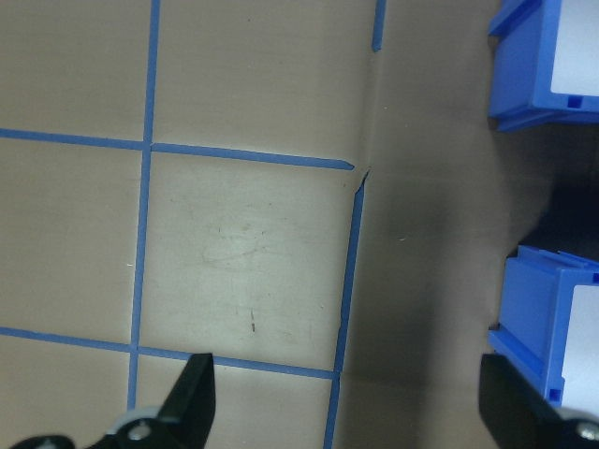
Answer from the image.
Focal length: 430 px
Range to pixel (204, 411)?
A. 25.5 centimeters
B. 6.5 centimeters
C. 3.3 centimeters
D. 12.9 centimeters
D
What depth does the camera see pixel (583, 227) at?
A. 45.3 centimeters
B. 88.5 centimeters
A
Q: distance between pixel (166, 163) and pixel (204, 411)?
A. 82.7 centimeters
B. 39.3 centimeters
B
